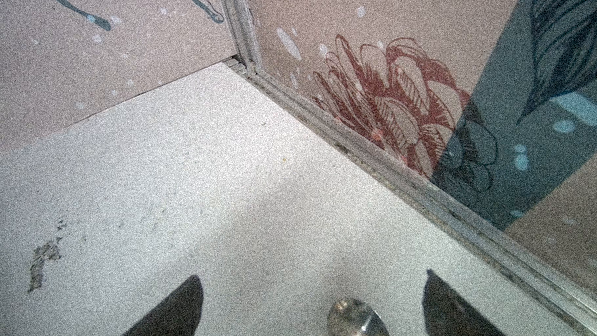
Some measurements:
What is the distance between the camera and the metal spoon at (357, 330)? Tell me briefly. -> Estimated at 14.6 centimetres.
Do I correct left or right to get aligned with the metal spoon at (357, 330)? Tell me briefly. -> Right.
